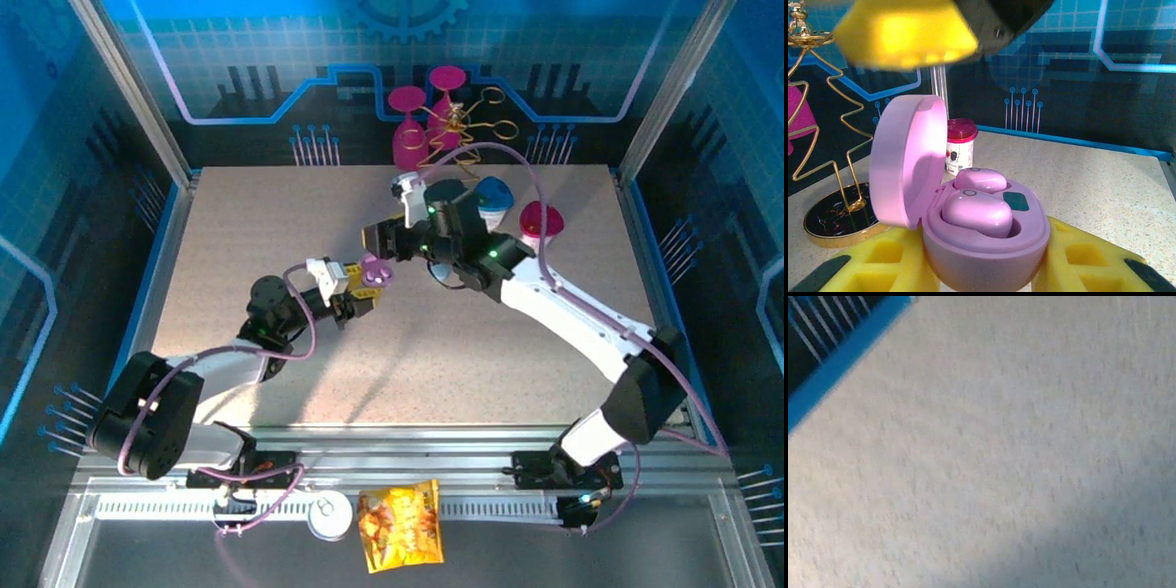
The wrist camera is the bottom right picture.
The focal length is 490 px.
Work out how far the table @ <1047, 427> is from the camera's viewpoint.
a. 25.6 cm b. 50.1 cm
b
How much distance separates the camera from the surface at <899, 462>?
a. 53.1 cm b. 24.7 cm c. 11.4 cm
a
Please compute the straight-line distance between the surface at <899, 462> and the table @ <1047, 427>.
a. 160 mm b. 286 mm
a
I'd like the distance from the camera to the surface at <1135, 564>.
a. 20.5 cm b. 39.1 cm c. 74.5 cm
b
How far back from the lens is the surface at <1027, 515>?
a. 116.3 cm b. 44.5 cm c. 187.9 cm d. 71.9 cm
b
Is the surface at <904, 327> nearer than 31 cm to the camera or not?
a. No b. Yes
a
